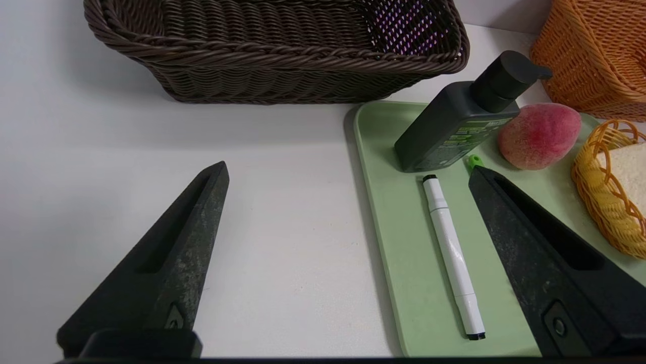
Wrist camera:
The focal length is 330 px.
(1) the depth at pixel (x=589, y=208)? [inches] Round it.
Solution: about 15 inches
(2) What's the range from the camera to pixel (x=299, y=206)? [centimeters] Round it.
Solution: about 29 centimeters
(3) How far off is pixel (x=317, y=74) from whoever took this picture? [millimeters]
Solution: about 274 millimeters
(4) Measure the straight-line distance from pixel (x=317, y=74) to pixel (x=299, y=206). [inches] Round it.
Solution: about 5 inches
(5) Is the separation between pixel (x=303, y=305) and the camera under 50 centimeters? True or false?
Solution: true
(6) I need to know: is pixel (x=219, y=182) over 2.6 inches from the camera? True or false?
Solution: true
